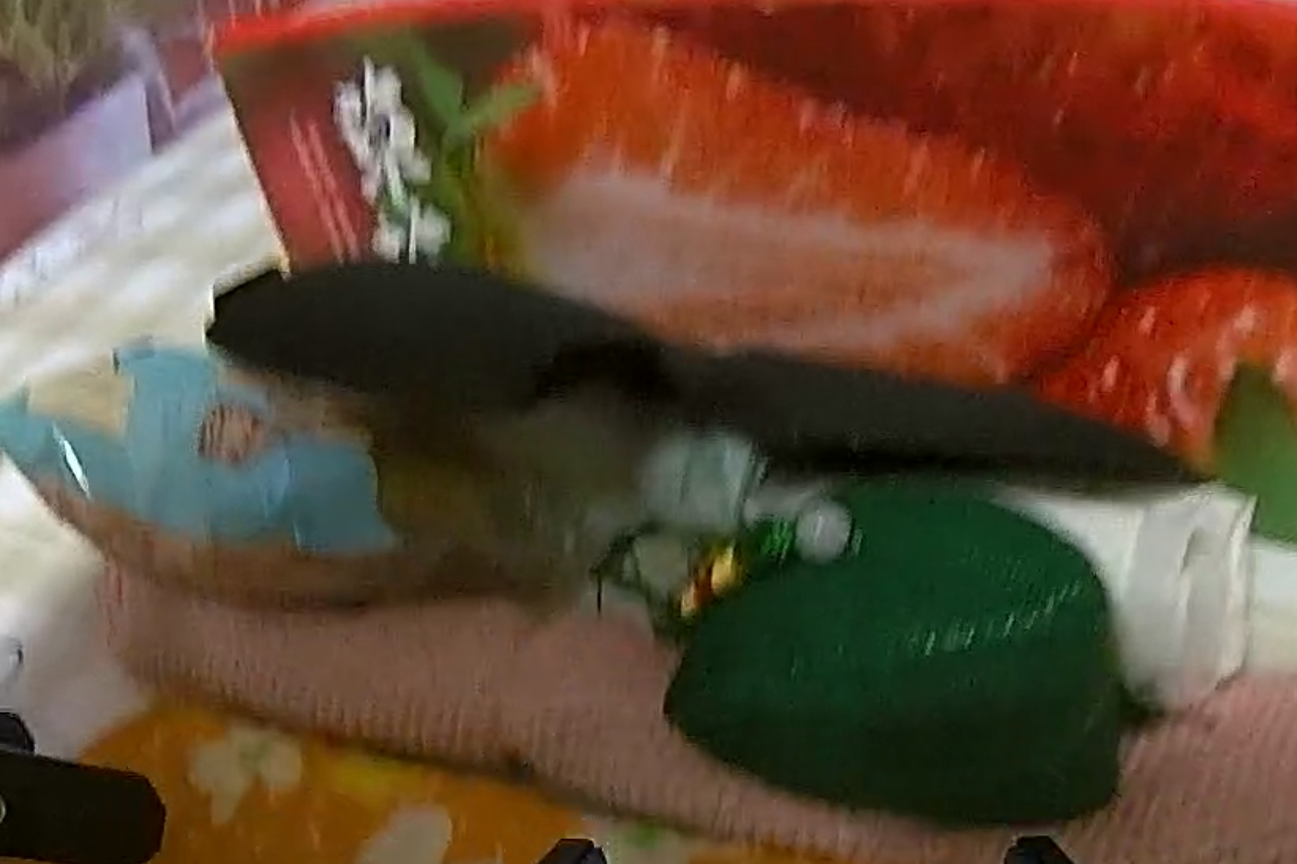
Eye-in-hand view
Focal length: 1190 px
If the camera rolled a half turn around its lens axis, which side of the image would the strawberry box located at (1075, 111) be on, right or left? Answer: left
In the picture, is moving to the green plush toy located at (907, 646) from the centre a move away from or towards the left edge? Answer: away from
